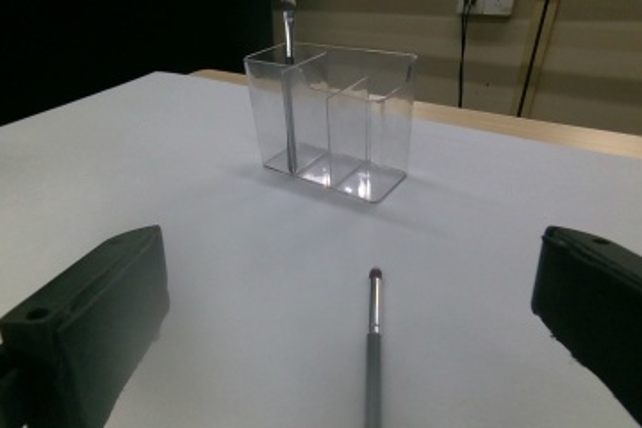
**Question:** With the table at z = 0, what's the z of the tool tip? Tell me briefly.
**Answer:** I'd estimate 10.7 cm.

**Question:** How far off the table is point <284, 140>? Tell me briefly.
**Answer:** It's 3.6 cm up.

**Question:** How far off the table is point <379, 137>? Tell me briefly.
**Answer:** It's 5.7 cm up.

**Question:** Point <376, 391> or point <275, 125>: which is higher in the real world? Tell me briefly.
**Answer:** Point <275, 125> is higher.

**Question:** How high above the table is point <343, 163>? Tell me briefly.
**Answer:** It's 2.9 cm up.

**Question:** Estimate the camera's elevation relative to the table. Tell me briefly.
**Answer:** The camera is at 17.9 cm.

